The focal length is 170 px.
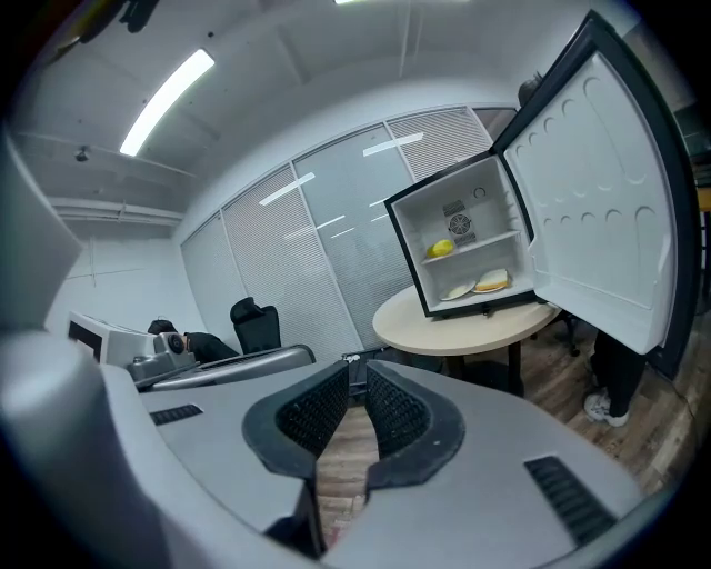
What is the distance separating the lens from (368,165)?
1.467m

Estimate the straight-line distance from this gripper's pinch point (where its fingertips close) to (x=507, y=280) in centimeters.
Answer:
59.1

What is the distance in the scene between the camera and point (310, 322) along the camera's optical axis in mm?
1745

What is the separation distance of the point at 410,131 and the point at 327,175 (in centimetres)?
99.2

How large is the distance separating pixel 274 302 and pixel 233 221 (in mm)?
1139

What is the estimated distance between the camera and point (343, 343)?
5.671 feet

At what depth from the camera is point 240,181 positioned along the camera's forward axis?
1.651 metres

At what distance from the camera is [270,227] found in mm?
1673

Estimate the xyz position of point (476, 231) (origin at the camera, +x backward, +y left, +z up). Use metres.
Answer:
(-0.578, -0.477, 0.199)

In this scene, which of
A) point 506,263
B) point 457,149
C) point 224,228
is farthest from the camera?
point 224,228

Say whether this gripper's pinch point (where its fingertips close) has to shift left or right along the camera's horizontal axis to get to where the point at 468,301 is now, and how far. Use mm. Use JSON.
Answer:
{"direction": "right", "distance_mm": 383}

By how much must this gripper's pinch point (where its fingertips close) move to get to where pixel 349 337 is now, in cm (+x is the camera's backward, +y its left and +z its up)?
(-160.3, 7.3, -53.6)

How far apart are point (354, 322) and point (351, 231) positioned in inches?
35.73

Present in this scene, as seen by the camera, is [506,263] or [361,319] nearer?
[506,263]

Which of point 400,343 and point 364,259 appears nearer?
point 400,343

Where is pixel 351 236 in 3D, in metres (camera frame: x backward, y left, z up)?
(-1.577, 0.052, 0.432)

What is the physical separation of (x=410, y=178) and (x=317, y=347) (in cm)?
200.7

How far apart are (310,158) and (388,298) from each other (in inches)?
66.24

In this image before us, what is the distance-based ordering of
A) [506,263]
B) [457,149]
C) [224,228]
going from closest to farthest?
[506,263] → [457,149] → [224,228]

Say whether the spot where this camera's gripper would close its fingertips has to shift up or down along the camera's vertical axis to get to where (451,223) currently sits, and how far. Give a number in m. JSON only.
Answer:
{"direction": "up", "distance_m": 0.289}

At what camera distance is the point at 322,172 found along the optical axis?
1.532 metres

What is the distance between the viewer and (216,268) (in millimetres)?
1844

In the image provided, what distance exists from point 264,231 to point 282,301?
31.63 inches

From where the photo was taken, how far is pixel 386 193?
148.5cm

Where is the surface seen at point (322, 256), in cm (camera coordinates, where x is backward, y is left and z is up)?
(-163.3, 34.0, 24.8)

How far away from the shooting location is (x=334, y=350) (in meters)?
1.753
